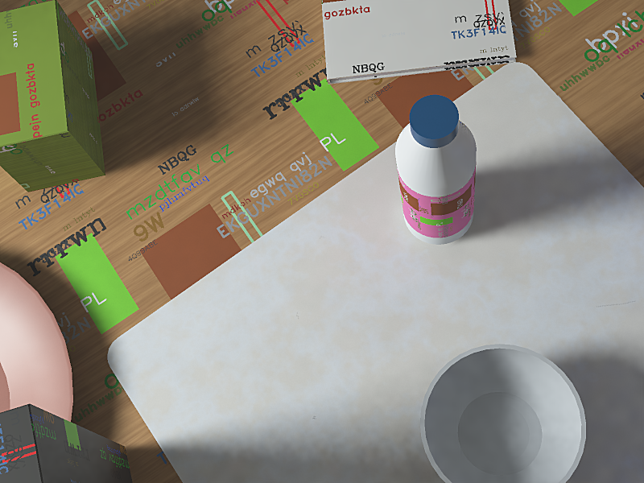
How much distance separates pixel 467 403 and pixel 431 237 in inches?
4.86

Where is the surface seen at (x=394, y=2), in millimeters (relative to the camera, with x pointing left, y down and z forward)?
(-59, -195, 808)

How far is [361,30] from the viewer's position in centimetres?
80.3

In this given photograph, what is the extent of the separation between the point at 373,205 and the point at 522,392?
0.18 metres

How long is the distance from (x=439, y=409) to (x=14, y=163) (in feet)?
1.20

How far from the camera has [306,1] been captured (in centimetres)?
83.0

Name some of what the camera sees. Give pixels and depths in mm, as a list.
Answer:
- bottle [436,171]: 629 mm

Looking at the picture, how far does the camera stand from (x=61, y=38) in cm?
75.6

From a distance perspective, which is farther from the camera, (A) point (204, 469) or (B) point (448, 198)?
(A) point (204, 469)

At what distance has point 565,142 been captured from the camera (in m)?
0.76

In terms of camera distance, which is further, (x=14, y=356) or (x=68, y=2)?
(x=68, y=2)

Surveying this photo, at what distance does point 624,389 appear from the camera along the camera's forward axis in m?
0.69

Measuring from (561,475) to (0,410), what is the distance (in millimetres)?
408

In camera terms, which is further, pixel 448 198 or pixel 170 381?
pixel 170 381

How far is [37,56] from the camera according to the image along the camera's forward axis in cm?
74.8

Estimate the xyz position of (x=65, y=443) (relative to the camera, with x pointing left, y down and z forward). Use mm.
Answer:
(155, 122, 598)

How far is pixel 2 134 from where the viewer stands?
72.9cm

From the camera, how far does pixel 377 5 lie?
80.9 cm
